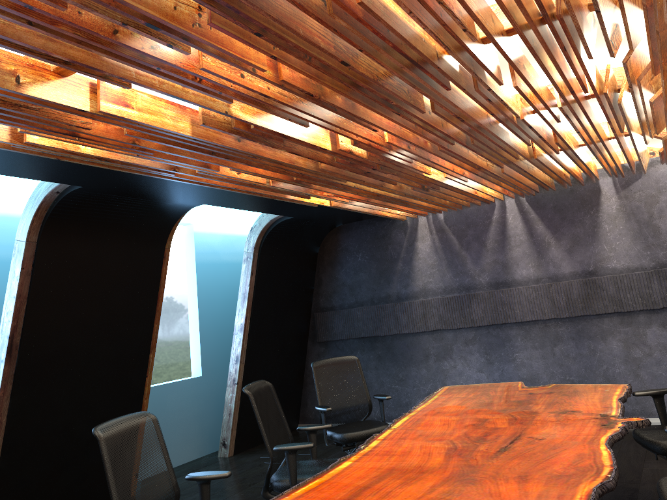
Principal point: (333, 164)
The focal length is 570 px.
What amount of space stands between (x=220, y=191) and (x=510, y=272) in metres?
4.22

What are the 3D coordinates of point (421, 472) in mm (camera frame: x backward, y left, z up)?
(-2983, -458, -1613)

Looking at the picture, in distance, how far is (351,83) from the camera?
3.28 metres

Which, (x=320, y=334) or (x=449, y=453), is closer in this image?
(x=449, y=453)

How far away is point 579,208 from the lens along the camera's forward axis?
24.5 ft

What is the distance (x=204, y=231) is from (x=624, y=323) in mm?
6008

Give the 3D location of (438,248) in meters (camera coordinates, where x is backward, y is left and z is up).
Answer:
(-8.36, -1.54, -1.23)

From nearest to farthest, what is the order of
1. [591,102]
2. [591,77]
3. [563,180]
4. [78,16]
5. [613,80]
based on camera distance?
[78,16] → [591,77] → [613,80] → [591,102] → [563,180]

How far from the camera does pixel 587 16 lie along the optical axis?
3.04 metres

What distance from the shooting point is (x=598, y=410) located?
395cm

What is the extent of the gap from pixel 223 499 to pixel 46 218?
3324 millimetres

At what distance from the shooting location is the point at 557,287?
24.4 feet

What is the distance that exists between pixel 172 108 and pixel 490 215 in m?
5.54

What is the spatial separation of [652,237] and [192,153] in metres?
5.74

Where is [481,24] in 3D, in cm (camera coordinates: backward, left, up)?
(-273, -70, 67)

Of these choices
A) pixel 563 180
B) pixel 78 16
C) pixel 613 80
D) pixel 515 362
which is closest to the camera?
pixel 78 16

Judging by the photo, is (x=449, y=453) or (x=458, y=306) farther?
(x=458, y=306)

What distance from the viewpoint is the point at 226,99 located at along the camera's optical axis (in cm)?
326

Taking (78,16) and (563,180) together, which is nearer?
(78,16)

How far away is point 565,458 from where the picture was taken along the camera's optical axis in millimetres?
2927

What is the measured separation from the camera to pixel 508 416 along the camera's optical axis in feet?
13.4

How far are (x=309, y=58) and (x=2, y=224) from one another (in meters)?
5.01

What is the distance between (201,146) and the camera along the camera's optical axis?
4051mm
